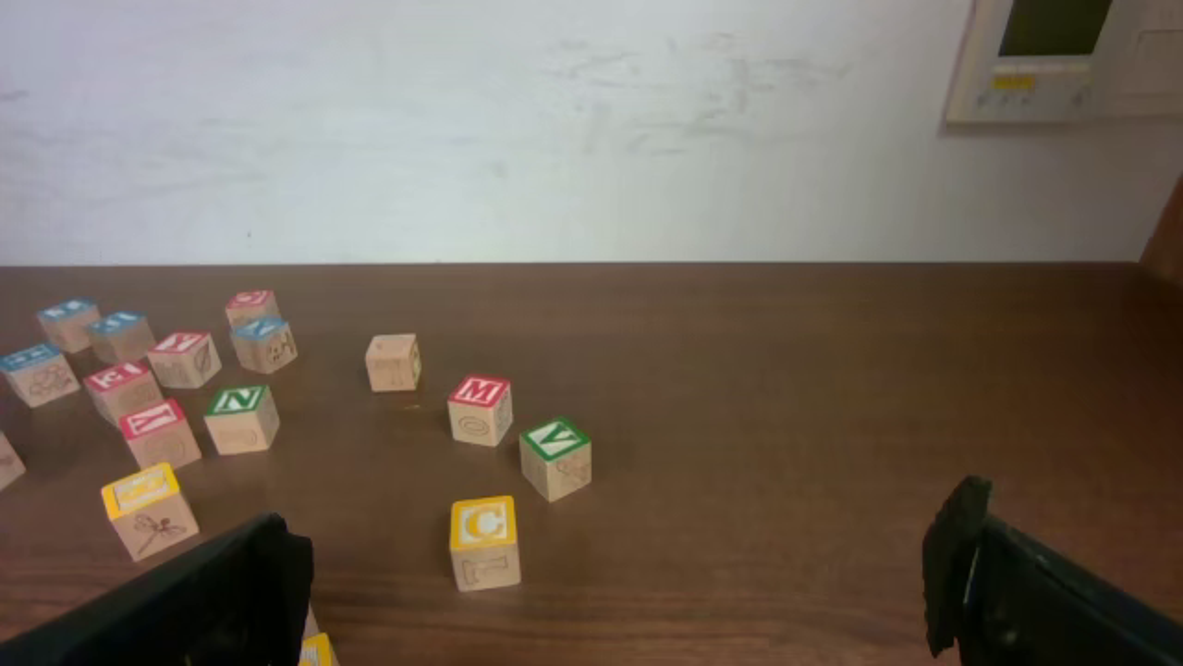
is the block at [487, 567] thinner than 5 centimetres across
yes
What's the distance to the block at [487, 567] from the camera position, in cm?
28.2 centimetres
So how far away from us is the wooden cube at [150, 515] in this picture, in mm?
300 millimetres
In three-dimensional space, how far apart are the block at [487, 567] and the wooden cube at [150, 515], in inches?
6.9 inches
